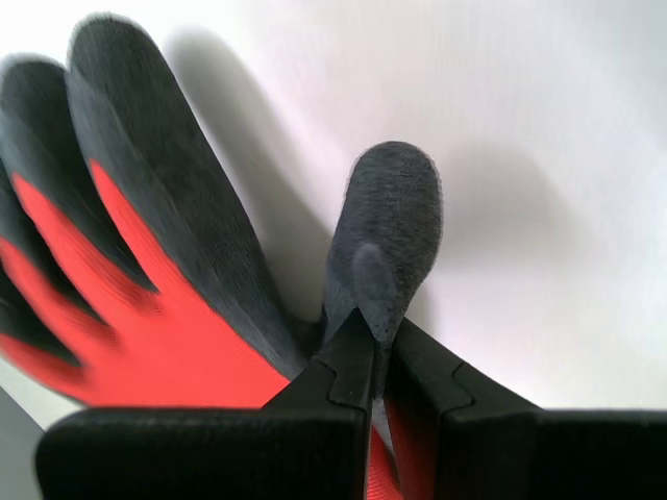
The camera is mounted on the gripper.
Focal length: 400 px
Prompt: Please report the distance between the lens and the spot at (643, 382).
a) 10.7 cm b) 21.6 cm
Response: a

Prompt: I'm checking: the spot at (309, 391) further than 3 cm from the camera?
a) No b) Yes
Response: b

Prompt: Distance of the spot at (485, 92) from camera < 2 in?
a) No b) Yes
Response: a

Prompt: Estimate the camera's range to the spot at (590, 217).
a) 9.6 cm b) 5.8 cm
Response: a

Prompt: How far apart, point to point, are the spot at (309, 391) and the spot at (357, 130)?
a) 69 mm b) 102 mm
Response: a

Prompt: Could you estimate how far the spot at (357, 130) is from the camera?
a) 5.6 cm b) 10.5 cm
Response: b

